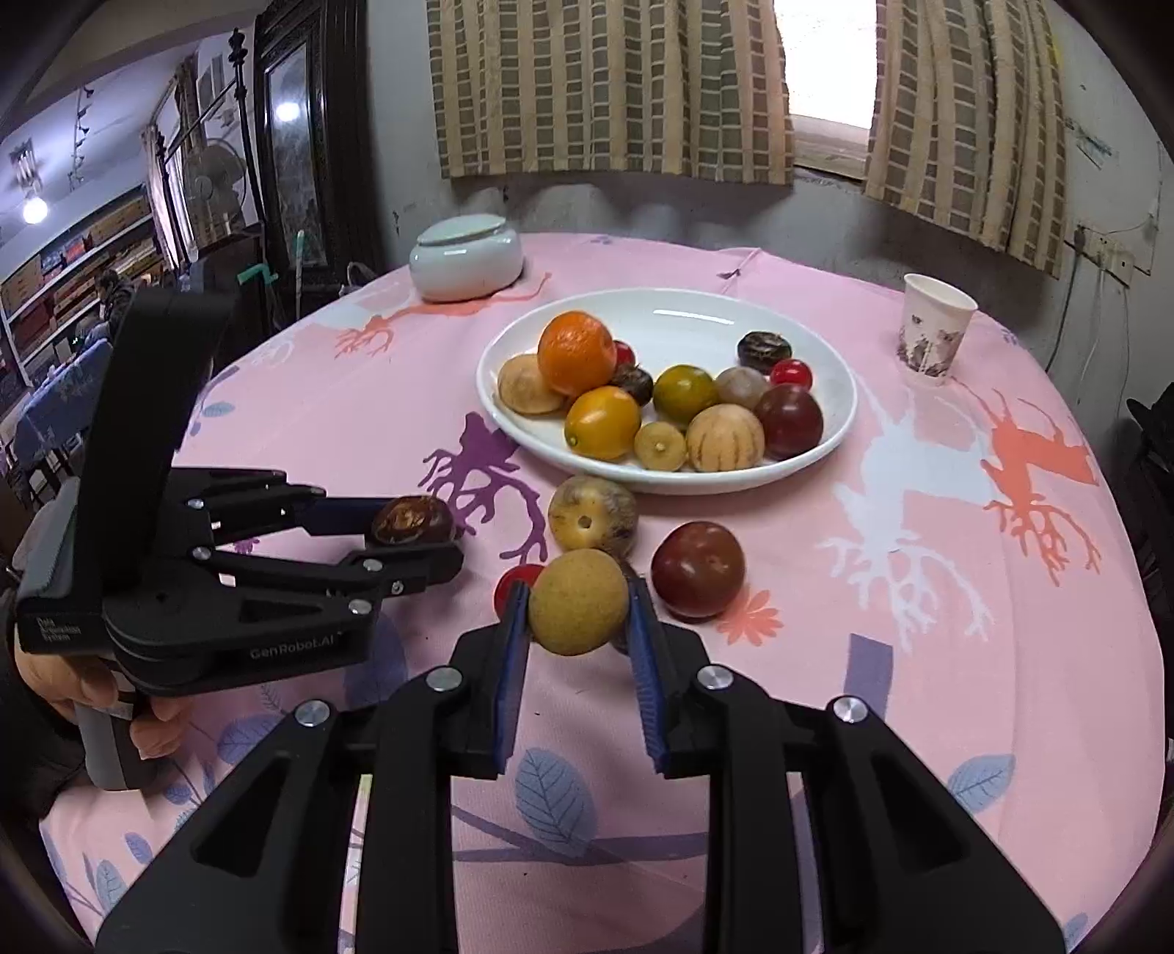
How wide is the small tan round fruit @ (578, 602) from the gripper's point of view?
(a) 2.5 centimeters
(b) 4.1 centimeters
(a)
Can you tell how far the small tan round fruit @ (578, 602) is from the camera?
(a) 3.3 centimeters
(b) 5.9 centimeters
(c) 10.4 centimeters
(c)
